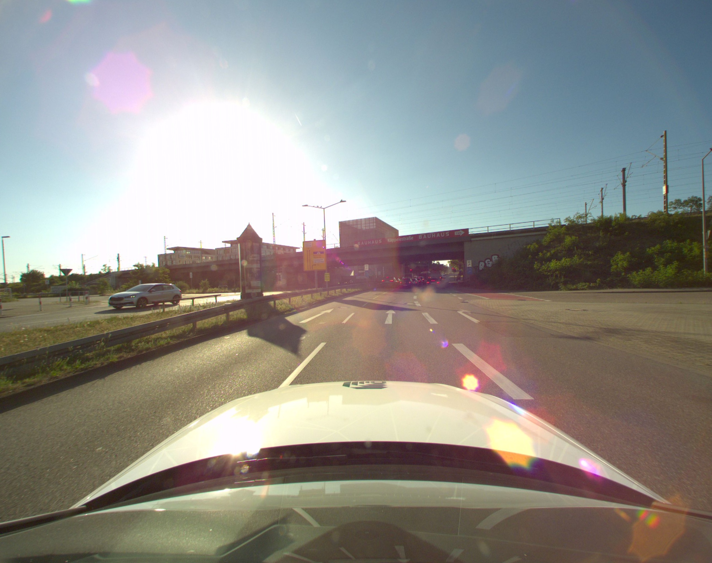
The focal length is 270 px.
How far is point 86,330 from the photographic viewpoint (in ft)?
25.2

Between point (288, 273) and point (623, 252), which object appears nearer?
point (623, 252)

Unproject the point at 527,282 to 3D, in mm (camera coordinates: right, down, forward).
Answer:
(15902, 252, 25476)

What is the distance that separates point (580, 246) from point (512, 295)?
13.5 m

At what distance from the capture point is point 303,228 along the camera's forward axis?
63389mm

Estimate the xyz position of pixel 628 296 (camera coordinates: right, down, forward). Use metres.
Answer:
(15.83, 0.96, 15.78)

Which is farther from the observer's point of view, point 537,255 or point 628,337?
point 537,255

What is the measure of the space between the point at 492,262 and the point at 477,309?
2569cm

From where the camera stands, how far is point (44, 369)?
4.16 metres

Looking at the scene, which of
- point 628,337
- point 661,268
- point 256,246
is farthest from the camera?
point 661,268

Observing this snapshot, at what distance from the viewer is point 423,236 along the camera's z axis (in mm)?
39210

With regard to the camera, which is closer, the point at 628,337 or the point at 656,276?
the point at 628,337

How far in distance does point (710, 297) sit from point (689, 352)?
1396cm

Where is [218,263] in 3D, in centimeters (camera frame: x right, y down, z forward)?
(-3381, -375, 6308)

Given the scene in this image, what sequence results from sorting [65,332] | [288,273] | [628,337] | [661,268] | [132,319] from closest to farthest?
[628,337] < [65,332] < [132,319] < [661,268] < [288,273]

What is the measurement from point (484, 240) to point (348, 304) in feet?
86.3

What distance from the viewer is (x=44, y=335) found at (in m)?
6.96

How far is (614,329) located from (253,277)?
18.1 meters

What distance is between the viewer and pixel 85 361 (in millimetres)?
4568

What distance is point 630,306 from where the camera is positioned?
1197cm

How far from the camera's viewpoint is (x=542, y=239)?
106ft

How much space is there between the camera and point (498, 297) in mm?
19434

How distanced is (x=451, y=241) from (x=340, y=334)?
109 ft
